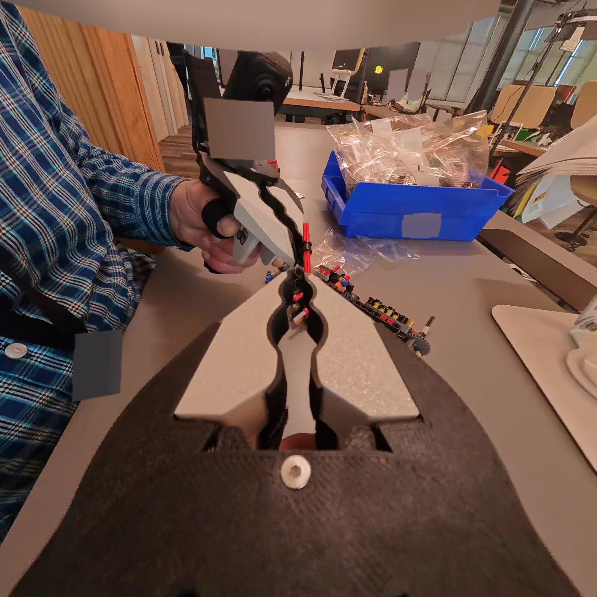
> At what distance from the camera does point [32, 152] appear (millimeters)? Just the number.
196
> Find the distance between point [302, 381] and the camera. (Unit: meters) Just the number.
0.244
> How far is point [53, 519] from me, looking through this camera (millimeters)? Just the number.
158
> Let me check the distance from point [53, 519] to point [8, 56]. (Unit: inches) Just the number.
13.0
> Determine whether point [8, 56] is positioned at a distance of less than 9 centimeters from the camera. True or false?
false
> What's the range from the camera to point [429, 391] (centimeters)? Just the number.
7.0
